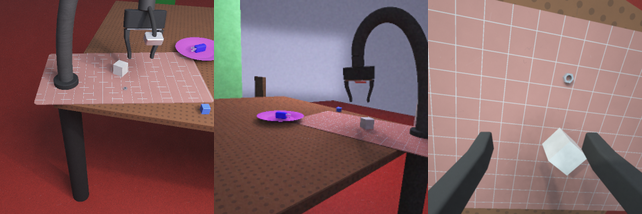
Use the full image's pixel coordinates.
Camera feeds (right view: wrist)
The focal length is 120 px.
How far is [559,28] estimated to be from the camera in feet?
0.544

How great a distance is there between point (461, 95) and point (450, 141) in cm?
7.8

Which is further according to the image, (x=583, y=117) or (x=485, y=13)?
(x=583, y=117)

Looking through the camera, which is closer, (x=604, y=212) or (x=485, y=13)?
(x=485, y=13)

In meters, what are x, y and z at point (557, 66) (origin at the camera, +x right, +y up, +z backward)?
(0.031, 0.058, -0.179)

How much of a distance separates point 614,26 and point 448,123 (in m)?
0.272

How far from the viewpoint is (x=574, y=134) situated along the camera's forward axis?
0.712 ft

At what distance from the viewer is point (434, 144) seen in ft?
0.600

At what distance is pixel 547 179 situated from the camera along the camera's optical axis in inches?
9.30

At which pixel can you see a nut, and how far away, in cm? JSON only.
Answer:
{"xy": [570, 77], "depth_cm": 18.3}

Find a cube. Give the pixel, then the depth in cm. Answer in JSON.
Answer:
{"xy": [563, 152], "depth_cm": 17.3}

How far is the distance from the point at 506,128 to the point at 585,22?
0.184 meters

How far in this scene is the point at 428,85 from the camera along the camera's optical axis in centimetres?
15.9

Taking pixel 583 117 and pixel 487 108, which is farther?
pixel 583 117

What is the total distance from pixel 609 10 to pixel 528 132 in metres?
0.204

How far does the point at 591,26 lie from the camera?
0.563ft

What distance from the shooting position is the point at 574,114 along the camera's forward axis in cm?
20.6

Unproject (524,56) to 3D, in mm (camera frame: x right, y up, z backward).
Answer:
(-15, 69, -168)

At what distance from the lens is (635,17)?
0.181 meters
